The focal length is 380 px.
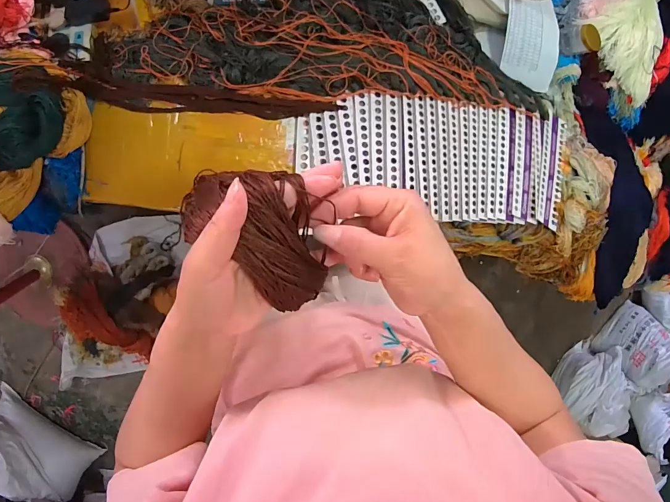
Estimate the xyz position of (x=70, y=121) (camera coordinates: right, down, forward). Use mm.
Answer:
(-348, -169, 394)

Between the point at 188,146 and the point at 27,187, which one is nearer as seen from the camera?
the point at 27,187

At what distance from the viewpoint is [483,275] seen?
1448mm

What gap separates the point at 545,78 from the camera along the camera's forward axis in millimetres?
618

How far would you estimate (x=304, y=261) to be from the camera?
24.7cm

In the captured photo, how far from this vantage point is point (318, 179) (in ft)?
0.763

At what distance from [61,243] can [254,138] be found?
0.843m

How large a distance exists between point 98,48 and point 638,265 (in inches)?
49.16

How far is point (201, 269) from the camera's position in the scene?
8.05 inches

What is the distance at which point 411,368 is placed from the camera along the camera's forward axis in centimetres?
31.1

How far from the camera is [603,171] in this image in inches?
27.54

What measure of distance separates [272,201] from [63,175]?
0.451 m

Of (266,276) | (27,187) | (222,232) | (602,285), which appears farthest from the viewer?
(602,285)

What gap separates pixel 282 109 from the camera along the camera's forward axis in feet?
1.801

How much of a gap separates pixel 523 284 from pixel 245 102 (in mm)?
1405

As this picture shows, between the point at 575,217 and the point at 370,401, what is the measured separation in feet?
2.092

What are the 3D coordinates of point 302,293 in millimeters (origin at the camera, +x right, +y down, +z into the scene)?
(-22, 29, 256)

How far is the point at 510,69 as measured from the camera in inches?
24.57

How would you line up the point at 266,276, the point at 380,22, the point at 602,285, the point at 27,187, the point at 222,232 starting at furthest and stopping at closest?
the point at 602,285
the point at 380,22
the point at 27,187
the point at 266,276
the point at 222,232

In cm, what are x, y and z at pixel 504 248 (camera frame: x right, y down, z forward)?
(33.9, -0.2, 71.2)

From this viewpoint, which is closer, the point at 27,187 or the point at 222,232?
the point at 222,232

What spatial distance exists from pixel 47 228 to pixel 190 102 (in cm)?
30.2
